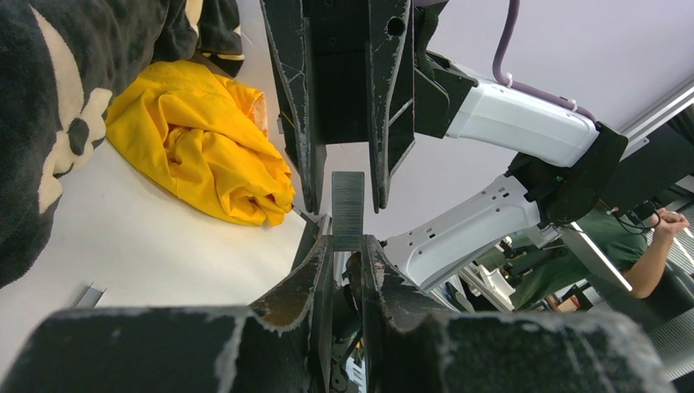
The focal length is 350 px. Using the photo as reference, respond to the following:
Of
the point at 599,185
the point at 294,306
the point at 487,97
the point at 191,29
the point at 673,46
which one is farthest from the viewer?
the point at 673,46

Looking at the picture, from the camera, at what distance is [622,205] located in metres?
0.883

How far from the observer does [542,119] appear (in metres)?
0.345

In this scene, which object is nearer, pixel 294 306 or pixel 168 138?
pixel 294 306

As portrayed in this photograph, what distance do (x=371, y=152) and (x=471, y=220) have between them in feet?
1.083

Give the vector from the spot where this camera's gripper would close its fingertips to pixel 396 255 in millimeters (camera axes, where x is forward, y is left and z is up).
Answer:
(313, -59, -56)

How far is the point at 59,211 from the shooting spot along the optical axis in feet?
1.135

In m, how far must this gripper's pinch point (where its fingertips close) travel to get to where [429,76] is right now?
0.179

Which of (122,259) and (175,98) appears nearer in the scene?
(122,259)

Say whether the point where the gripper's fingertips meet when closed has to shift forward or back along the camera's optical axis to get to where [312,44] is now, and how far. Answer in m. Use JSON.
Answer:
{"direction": "forward", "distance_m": 0.026}

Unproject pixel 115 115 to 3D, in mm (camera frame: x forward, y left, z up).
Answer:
(465, 314, 109)

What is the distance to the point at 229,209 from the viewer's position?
1.630ft

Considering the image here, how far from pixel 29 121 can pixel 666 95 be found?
938 millimetres

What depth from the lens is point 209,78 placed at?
645 millimetres

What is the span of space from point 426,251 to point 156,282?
312mm

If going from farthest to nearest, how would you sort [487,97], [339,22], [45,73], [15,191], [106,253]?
[106,253]
[487,97]
[45,73]
[15,191]
[339,22]

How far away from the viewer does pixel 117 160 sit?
1.463 feet

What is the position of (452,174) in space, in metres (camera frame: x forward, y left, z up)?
(0.754, -0.214, 0.049)

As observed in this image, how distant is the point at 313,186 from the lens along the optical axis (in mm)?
140

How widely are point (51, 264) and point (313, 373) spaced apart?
0.356 meters

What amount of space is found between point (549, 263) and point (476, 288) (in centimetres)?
31.6

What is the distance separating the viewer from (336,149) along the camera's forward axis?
2.436 feet

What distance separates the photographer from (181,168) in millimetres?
458

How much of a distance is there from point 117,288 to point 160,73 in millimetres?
364

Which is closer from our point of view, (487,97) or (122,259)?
(487,97)

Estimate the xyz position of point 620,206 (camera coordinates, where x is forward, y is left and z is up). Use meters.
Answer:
(0.886, -0.679, -0.023)

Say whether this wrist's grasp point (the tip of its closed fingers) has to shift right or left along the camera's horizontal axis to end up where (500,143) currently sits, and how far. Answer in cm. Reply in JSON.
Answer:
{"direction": "right", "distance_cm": 15.1}
